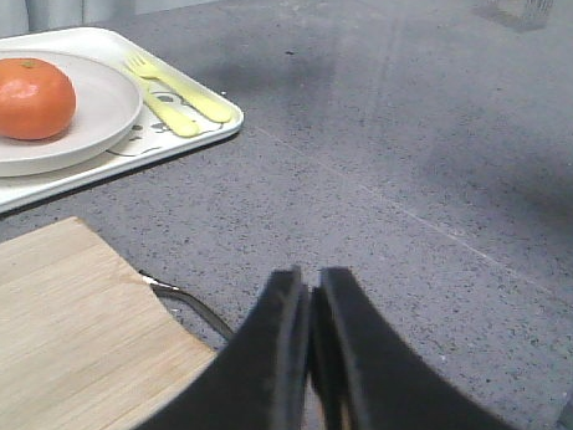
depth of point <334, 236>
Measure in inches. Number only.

17.6

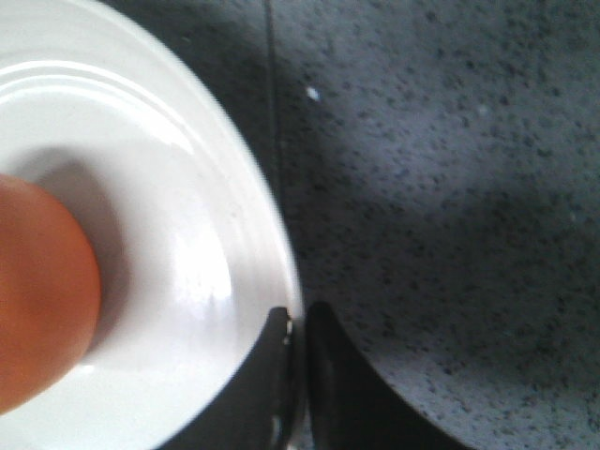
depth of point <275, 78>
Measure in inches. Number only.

6.3

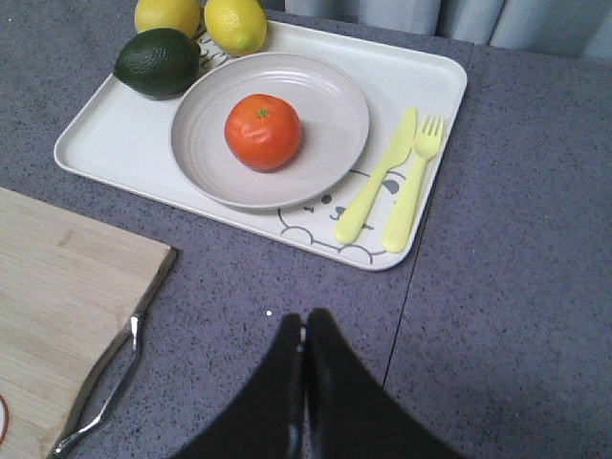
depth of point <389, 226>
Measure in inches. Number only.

16.4

